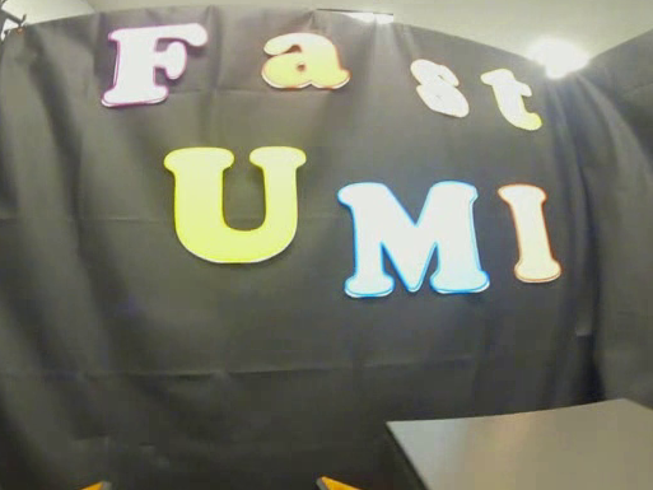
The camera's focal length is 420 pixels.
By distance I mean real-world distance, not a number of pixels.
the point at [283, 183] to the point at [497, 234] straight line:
56.8 centimeters.
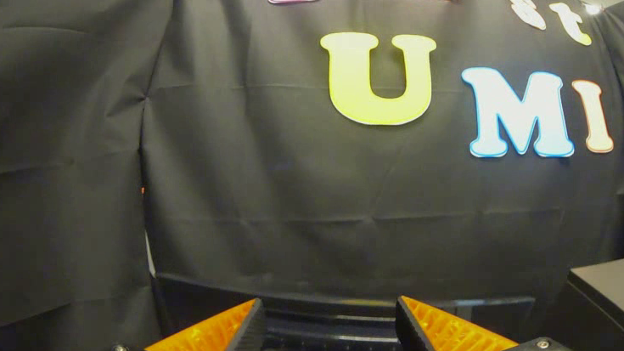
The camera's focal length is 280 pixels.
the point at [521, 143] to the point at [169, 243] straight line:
103.3 centimeters.
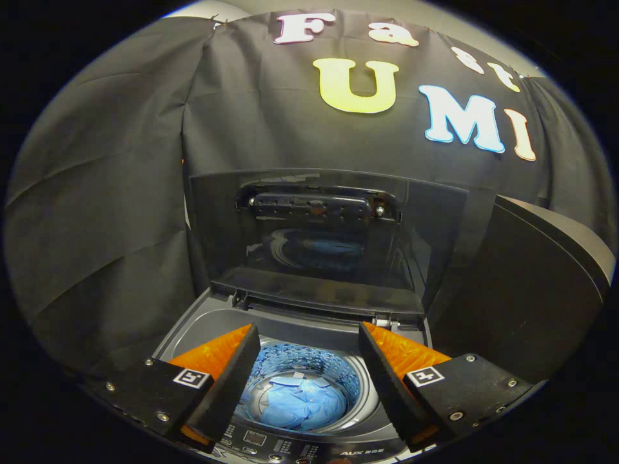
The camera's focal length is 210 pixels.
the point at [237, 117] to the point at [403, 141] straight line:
60.6 centimeters.
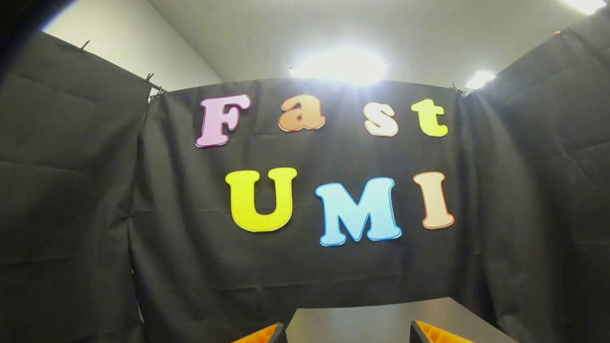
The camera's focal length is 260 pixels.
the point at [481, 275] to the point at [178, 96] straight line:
191.3 centimeters.
